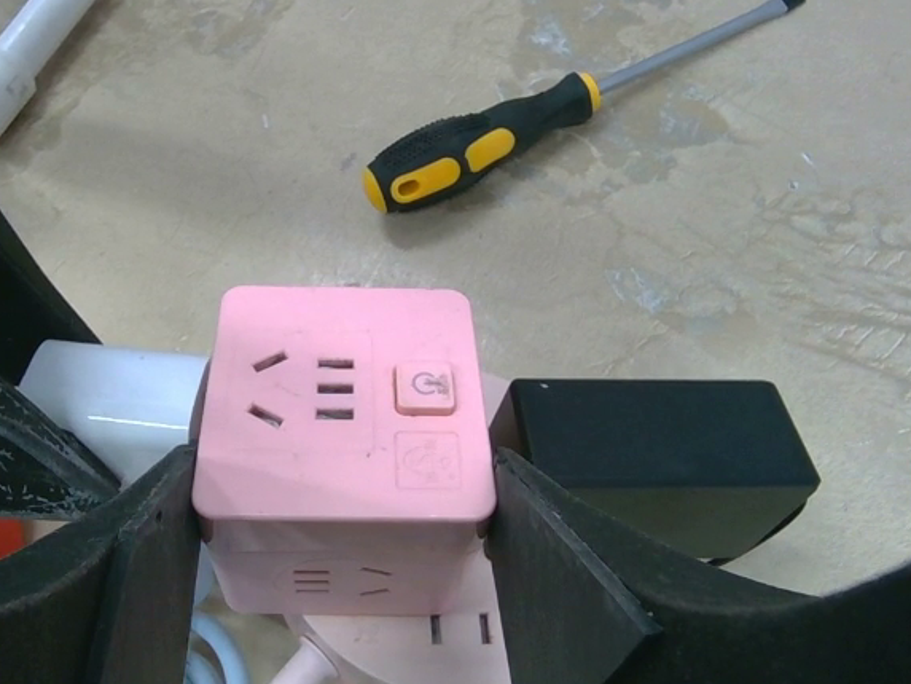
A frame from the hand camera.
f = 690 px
Query: Of the yellow-and-black screwdriver and the pink socket cube, which has the smaller depth?
A) the pink socket cube
B) the yellow-and-black screwdriver
Result: A) the pink socket cube
Query: Can I get the width of the pink socket cube?
A) 6 centimetres
B) 3 centimetres
Result: A) 6 centimetres
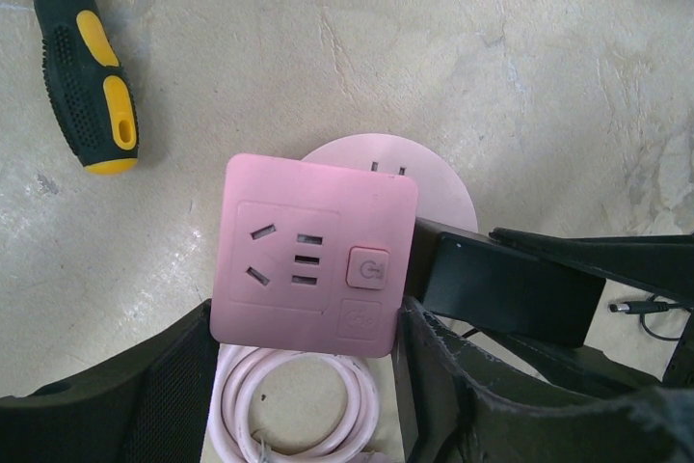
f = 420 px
Query: Of the screwdriver at (84, 74) and the pink plug, which has the smaller depth?
A) the pink plug
B) the screwdriver
Result: A) the pink plug
Query: Can I get the width of the pink plug?
A) 9 centimetres
B) 6 centimetres
Result: B) 6 centimetres
